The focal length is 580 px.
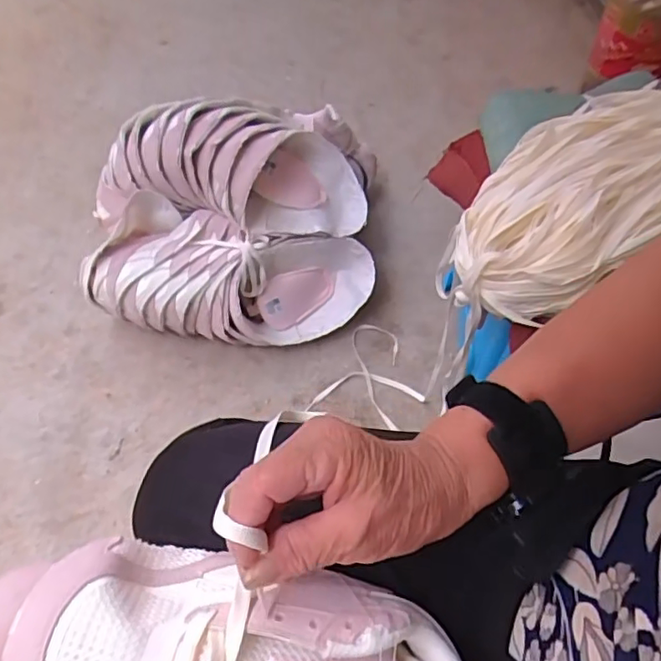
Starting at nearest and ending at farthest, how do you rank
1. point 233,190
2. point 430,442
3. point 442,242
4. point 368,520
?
1. point 368,520
2. point 430,442
3. point 233,190
4. point 442,242

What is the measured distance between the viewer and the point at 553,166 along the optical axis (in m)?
0.608

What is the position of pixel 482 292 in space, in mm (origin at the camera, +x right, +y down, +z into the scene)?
(156, -39, 599)

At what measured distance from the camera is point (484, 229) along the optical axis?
0.608 metres

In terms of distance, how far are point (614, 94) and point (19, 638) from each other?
29.14 inches

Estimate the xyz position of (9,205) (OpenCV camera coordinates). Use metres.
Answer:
(-0.607, -0.237, 1.103)

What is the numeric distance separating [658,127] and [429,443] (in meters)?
0.523

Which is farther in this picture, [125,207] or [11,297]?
[11,297]

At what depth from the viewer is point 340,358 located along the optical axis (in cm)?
90.9

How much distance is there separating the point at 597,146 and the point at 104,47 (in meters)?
1.303

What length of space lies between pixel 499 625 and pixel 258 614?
0.439 feet

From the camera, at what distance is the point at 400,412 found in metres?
0.850

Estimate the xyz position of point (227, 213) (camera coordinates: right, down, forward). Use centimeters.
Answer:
(-14.5, -16.4, 82.1)

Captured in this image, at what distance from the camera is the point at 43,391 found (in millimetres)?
885

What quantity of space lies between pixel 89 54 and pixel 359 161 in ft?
2.848

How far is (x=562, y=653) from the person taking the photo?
10.54 inches

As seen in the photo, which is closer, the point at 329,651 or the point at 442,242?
the point at 329,651

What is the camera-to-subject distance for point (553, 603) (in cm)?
29.1

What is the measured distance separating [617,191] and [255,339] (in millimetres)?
511

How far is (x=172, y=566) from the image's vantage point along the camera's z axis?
12.43 inches

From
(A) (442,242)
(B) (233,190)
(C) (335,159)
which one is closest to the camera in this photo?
(B) (233,190)

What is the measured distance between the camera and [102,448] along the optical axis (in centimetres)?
83.1

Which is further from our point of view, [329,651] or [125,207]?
[125,207]
